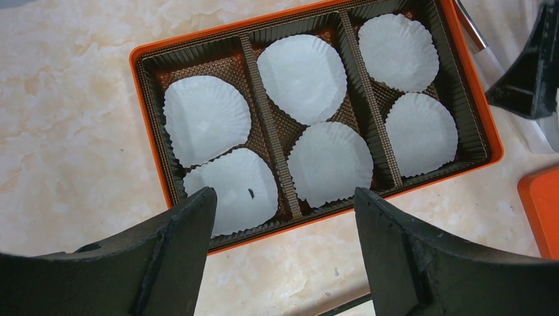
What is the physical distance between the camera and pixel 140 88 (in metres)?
0.261

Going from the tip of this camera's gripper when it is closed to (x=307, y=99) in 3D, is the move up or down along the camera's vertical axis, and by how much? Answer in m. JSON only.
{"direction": "up", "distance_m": 0.084}

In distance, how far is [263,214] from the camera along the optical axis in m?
0.300

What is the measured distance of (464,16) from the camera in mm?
318

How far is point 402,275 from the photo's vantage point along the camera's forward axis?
0.086 m

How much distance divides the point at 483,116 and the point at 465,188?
92 mm

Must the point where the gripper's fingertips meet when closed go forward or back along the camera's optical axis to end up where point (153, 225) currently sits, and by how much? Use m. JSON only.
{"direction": "back", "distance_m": 0.057}

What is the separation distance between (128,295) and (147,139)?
0.269 m

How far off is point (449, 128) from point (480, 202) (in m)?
0.099

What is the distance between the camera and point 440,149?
312 millimetres

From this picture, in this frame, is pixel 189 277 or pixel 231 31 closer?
pixel 189 277

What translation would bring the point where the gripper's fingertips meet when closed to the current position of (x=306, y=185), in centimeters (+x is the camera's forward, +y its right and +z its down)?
(15.2, 2.3, 1.0)

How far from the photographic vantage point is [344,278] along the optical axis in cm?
31.1

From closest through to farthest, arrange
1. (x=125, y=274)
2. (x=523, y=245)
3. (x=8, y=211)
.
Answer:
(x=125, y=274), (x=8, y=211), (x=523, y=245)

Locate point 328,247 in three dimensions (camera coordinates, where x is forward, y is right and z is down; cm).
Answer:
(31.3, 4.9, 9.9)

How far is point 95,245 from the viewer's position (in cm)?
7.3

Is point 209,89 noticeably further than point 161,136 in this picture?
Yes

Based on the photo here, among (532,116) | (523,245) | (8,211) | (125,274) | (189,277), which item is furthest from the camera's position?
(523,245)

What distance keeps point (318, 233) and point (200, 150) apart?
0.513 ft

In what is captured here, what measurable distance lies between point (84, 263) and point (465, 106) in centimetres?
34.5

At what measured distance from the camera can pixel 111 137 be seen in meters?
0.304

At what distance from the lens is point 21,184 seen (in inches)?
11.50

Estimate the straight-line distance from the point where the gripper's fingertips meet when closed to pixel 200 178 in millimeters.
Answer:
173

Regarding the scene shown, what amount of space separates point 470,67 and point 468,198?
5.88 inches

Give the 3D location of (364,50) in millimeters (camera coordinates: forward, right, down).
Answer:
(325, 92, -124)

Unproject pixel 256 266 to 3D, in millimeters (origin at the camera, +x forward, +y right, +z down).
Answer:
(305, -30, 116)
